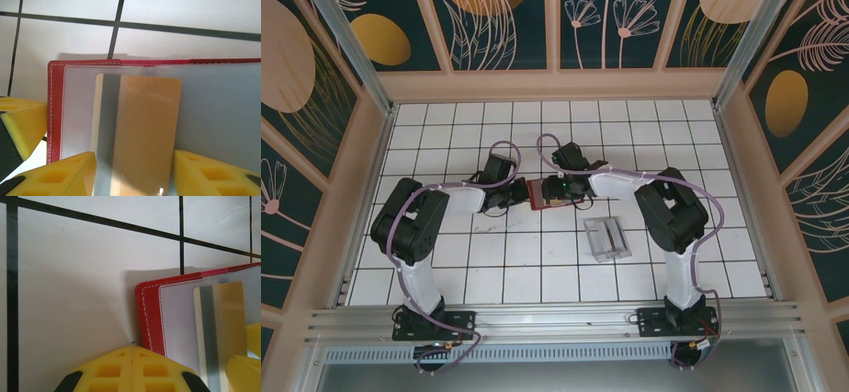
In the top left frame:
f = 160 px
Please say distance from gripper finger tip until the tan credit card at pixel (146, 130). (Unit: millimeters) 18 millimeters
